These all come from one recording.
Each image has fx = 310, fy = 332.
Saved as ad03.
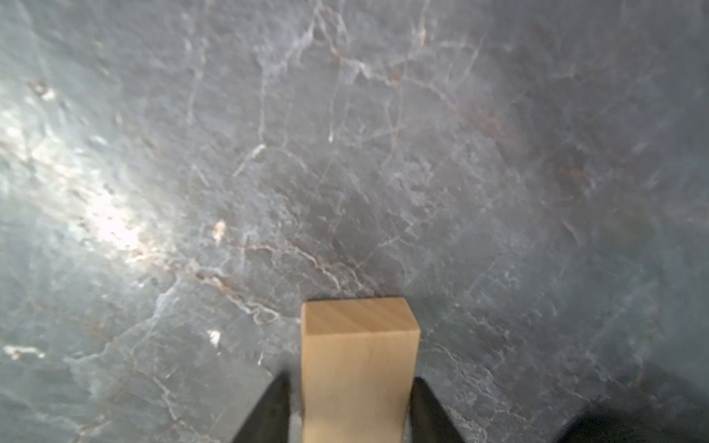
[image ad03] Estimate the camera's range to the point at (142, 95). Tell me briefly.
Close to 66 millimeters.
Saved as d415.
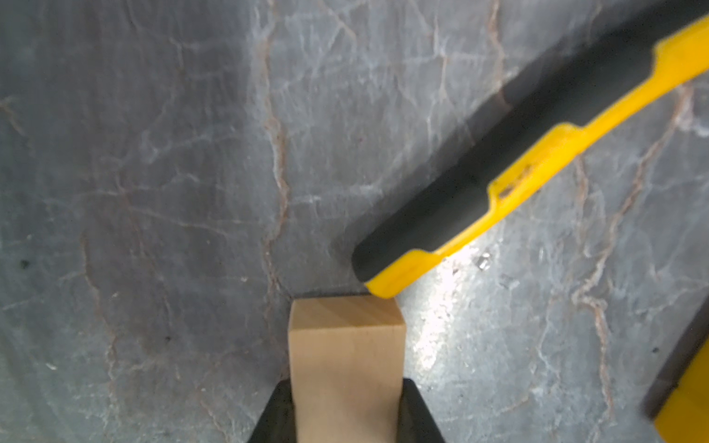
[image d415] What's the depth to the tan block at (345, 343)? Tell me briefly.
79 millimeters or so.
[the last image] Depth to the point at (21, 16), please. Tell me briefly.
That's 70 millimeters.
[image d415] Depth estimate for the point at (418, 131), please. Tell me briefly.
It's roughly 78 millimeters from the lens.
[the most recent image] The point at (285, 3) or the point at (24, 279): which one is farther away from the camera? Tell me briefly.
Probably the point at (24, 279).
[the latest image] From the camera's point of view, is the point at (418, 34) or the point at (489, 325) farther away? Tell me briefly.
The point at (489, 325) is further.
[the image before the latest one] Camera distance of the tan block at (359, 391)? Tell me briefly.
Its depth is about 82 millimeters.
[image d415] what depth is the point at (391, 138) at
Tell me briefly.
79 millimeters or so.
